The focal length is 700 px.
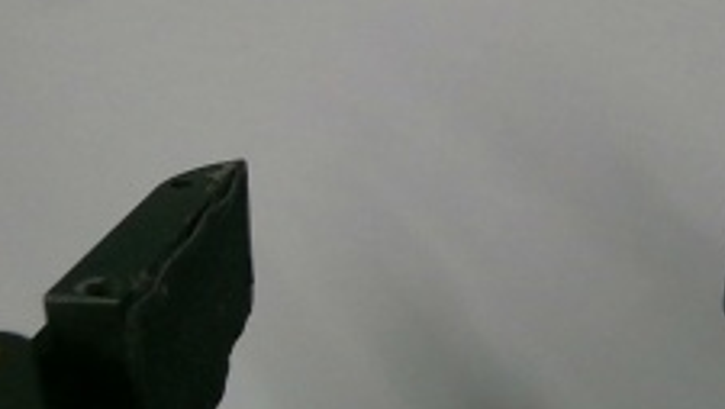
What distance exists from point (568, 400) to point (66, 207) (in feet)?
0.469

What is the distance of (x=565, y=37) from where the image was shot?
0.202m

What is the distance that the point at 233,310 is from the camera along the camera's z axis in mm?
92

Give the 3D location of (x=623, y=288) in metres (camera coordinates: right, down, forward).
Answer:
(0.061, 0.019, 0.160)

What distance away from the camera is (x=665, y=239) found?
6.46 inches

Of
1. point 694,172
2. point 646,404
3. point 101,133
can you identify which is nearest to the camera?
point 646,404

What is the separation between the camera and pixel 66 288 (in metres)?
0.070

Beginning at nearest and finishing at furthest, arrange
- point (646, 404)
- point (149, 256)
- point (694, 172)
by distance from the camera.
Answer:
point (149, 256)
point (646, 404)
point (694, 172)

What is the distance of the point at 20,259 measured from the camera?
196 millimetres

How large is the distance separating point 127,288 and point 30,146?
0.169 metres

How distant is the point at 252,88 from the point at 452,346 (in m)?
0.101

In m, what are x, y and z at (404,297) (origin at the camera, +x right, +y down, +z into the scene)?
(0.010, 0.022, 0.170)

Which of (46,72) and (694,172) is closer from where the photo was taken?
(694,172)

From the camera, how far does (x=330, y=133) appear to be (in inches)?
7.87

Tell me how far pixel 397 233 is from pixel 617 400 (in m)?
0.065

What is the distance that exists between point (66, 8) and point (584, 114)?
0.597ft

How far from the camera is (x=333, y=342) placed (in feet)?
0.549

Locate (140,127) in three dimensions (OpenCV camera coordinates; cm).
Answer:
(-6.6, -2.3, 21.4)

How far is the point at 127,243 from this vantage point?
0.256ft

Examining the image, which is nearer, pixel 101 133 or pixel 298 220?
pixel 298 220

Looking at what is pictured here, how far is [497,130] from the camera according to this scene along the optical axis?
190 mm

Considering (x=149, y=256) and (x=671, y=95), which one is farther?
(x=671, y=95)

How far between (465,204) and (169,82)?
10.4 centimetres
